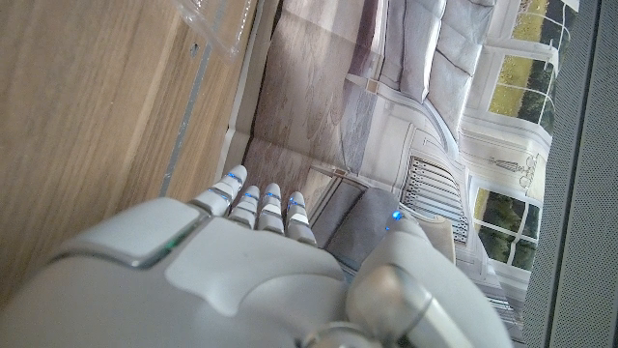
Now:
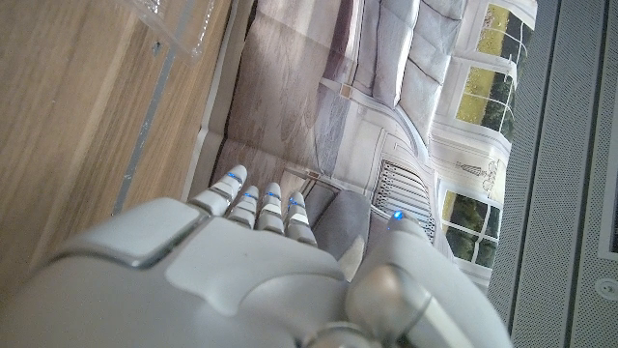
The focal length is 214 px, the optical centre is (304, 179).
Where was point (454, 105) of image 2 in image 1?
[486, 97]
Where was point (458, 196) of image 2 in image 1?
[491, 194]
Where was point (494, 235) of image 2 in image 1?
[533, 235]
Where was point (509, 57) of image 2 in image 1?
[549, 42]
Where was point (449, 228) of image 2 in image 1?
[481, 227]
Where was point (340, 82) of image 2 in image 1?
[366, 77]
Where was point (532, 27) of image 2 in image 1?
[576, 9]
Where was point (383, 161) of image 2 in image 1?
[412, 158]
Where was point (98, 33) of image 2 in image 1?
[147, 37]
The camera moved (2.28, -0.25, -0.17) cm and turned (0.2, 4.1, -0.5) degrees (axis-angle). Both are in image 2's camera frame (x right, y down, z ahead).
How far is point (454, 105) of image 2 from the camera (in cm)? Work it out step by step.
Match in image 1: (486, 97)
Lens distortion: small, but non-square pixels can throw off triangulation
Depth ≈ 63.7 cm
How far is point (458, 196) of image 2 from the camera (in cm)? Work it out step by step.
Match in image 1: (491, 194)
Lens distortion: small
Without the rotation = (491, 194) rotated by (-0.2, -4.1, 0.5) degrees = (465, 195)
Shift in x = 465 - 458 = 7 px, too small to triangulate
Depth ≈ 63.3 cm
